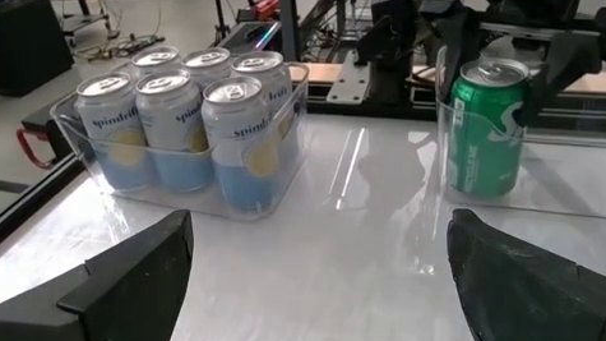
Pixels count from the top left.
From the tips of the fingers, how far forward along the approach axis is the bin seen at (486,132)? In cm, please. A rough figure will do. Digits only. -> 25
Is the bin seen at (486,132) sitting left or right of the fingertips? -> right
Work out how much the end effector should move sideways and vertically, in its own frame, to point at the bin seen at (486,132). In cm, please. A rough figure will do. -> right: 16; down: 4
